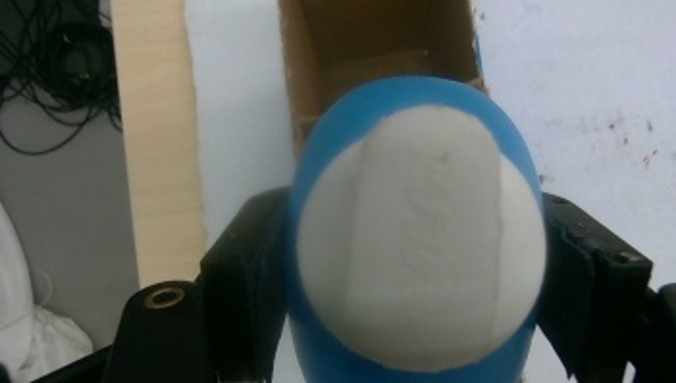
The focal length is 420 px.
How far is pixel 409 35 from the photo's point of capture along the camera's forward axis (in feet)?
1.155

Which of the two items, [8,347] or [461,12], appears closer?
[461,12]

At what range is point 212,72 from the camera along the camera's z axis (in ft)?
1.341

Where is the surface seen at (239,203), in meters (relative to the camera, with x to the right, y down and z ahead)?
(-0.090, 0.011, 0.391)

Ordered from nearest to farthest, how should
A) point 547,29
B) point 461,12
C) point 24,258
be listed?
1. point 461,12
2. point 547,29
3. point 24,258

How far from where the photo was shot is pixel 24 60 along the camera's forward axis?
119.0cm

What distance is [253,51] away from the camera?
0.404m

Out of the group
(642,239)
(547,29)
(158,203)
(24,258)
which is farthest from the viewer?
(24,258)

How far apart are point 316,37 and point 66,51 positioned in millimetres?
1111

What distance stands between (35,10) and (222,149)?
1141mm

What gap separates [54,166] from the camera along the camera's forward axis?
118.3 cm

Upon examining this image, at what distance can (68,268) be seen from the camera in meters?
1.146

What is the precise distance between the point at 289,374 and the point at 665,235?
1.130ft

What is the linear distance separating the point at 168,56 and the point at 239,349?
0.419 meters

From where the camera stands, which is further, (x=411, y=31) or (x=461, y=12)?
(x=411, y=31)

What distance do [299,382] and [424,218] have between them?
0.348 metres

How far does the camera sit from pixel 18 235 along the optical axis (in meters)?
1.177

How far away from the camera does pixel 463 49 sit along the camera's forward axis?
0.235m

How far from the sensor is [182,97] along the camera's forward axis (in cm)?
42.3

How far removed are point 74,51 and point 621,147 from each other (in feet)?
4.214

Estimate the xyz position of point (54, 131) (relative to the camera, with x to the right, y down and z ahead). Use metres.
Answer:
(-0.770, -0.162, 1.190)

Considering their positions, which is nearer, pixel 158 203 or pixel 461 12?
pixel 461 12

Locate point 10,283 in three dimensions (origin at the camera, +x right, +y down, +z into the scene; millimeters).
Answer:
(-845, 241, 1124)
